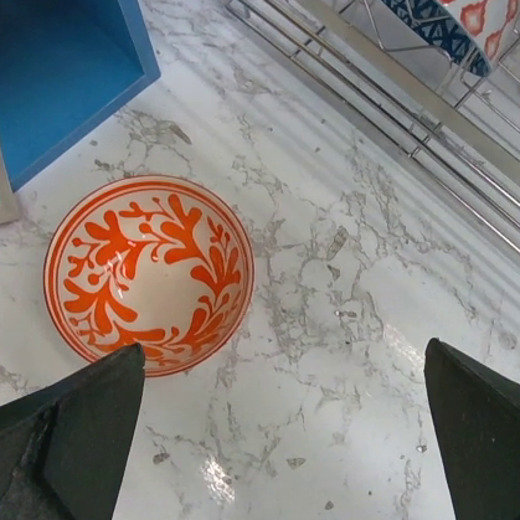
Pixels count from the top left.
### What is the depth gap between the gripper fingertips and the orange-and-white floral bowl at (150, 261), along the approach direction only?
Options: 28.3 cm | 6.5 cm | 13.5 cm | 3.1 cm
13.5 cm

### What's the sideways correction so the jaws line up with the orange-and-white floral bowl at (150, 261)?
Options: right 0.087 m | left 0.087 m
left 0.087 m

